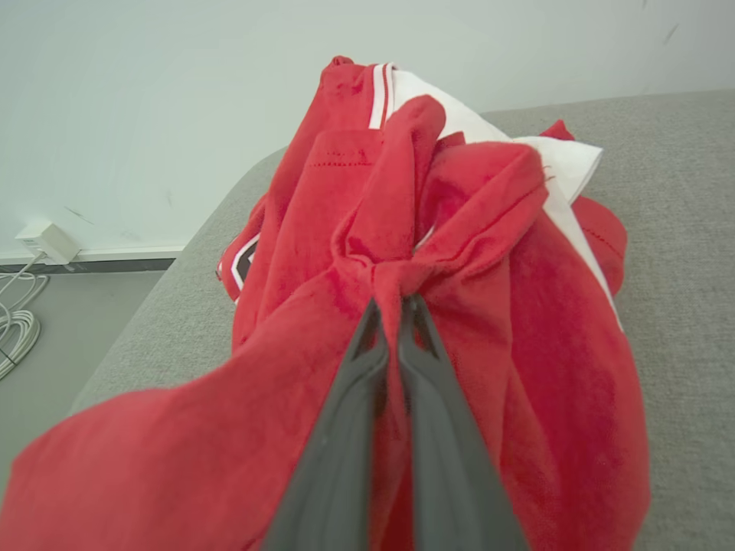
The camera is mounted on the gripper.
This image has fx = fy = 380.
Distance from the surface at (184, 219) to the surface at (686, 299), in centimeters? Around 76.2 centimeters
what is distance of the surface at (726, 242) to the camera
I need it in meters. Around 0.162 meters
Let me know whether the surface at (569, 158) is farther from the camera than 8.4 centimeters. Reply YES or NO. YES
